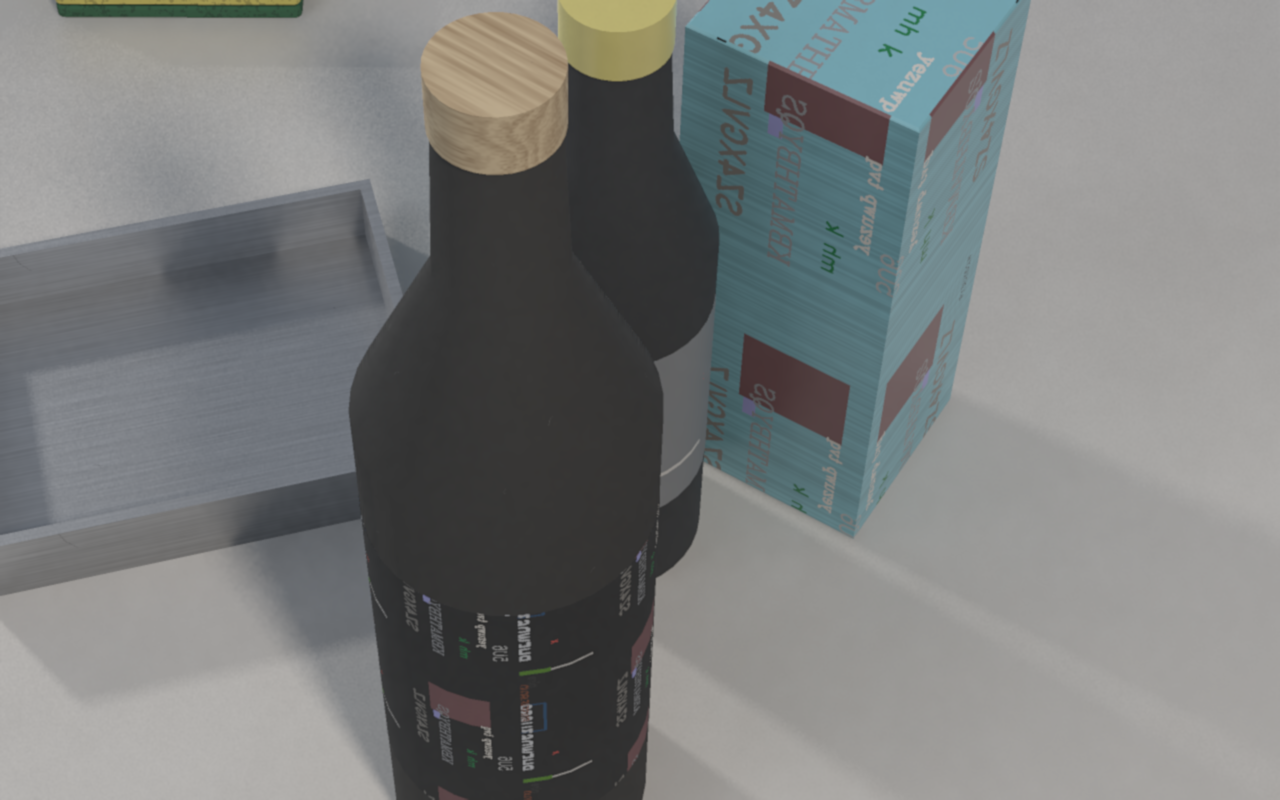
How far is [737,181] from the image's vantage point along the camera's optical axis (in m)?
0.698

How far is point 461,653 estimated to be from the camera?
0.616 m

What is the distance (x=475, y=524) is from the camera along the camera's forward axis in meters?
0.569

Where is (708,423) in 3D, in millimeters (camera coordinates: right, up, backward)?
(22, -8, -794)

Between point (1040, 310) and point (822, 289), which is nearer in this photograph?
point (822, 289)

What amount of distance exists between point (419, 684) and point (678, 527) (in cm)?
15.1

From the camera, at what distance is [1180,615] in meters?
0.780

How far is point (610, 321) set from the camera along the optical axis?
1.867 ft

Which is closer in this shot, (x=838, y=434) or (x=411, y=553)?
(x=411, y=553)

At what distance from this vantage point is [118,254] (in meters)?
0.838

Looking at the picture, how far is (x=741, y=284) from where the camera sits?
28.79 inches

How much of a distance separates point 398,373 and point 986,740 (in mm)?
271

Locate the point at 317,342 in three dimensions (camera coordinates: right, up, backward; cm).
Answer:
(-11.0, 2.0, -83.5)

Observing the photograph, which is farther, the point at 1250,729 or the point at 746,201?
the point at 1250,729

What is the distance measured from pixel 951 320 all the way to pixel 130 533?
26.6 cm

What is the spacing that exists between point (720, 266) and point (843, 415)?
0.061 m

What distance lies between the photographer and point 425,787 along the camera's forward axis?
688 millimetres
